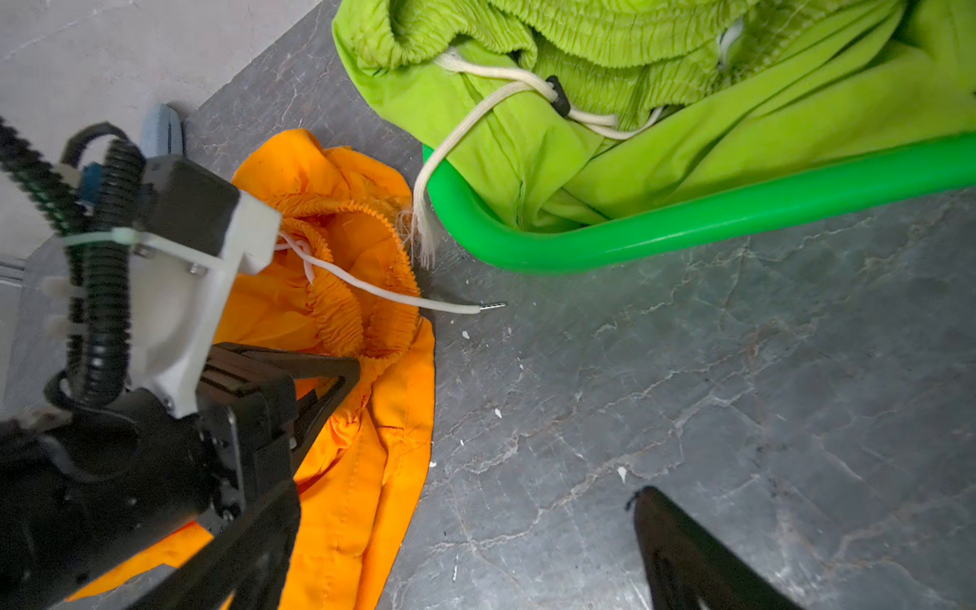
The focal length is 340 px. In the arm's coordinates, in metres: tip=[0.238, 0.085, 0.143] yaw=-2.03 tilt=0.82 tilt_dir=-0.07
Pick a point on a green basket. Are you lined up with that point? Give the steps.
Green basket: at (687, 221)
Going straight down, the gripper lands at: (546, 448)
Offset right in the image ≈ 0.073 m
Offset up in the image ≈ 0.083 m
Image right, in the arm's axes = (cos(yaw), sin(yaw)) = (cos(-2.03), sin(-2.03)) = (-0.443, -0.896)
Image up, in the arm's axes = (-sin(yaw), cos(yaw)) = (0.896, -0.443)
Move = offset right × image right + offset up × image up = 0.073 × (-0.443, -0.896) + 0.083 × (0.896, -0.443) = (0.042, -0.102) m
New position = tip + move = (0.238, 0.085) + (0.042, -0.102) = (0.280, -0.017) m
Length of the move = √(0.042² + (-0.102)²) = 0.110 m
Lined up (within 0.02 m)? 0.110 ≥ 0.02, so no
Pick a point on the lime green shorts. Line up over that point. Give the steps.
Lime green shorts: at (633, 132)
Going straight down, the gripper lands at: (546, 448)
Offset right in the image ≈ 0.069 m
Offset up in the image ≈ 0.165 m
Image right, in the arm's axes = (cos(yaw), sin(yaw)) = (cos(-2.03), sin(-2.03)) = (-0.443, -0.896)
Image up, in the arm's axes = (-sin(yaw), cos(yaw)) = (0.896, -0.443)
Move = offset right × image right + offset up × image up = 0.069 × (-0.443, -0.896) + 0.165 × (0.896, -0.443) = (0.117, -0.135) m
New position = tip + move = (0.238, 0.085) + (0.117, -0.135) = (0.355, -0.050) m
Length of the move = √(0.117² + (-0.135)²) = 0.179 m
Lined up before moving (within 0.02 m)? 0.179 ≥ 0.02, so no
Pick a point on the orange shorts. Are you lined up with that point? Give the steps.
Orange shorts: at (359, 422)
Going straight down, the gripper lands at: (546, 448)
Offset right in the image ≈ -0.127 m
Offset up in the image ≈ 0.015 m
Image right, in the arm's axes = (cos(yaw), sin(yaw)) = (cos(-2.03), sin(-2.03)) = (-0.443, -0.896)
Image up, in the arm's axes = (-sin(yaw), cos(yaw)) = (0.896, -0.443)
Move = offset right × image right + offset up × image up = -0.127 × (-0.443, -0.896) + 0.015 × (0.896, -0.443) = (0.070, 0.107) m
New position = tip + move = (0.238, 0.085) + (0.070, 0.107) = (0.308, 0.192) m
Length of the move = √(0.070² + 0.107²) = 0.128 m
Lined up (within 0.02 m)? 0.128 ≥ 0.02, so no
